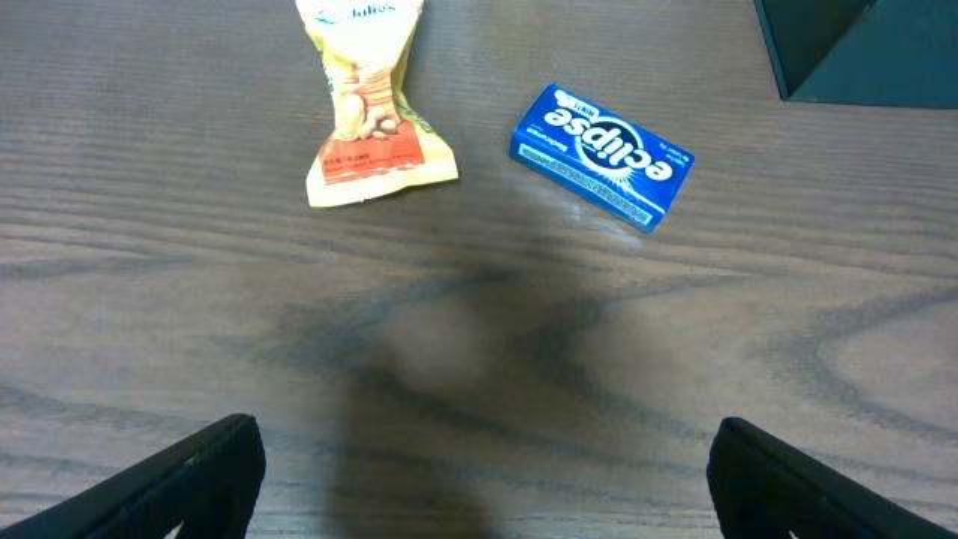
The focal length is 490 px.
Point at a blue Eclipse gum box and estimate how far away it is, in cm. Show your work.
Position in the image: (584, 147)
Endpoints: (525, 114), (675, 196)
Size in the image = √((675 − 525)² + (196 − 114)²) = 171 px
Real size ≈ 7.5 cm
Depth = focal length × real size ÷ size in the image = 490 × 7.5 ÷ 171 = 21.5 cm
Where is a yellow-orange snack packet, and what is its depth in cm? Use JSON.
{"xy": [383, 151], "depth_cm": 21.0}
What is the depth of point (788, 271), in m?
0.222
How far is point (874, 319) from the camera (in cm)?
21.4
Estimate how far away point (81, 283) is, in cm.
20.6
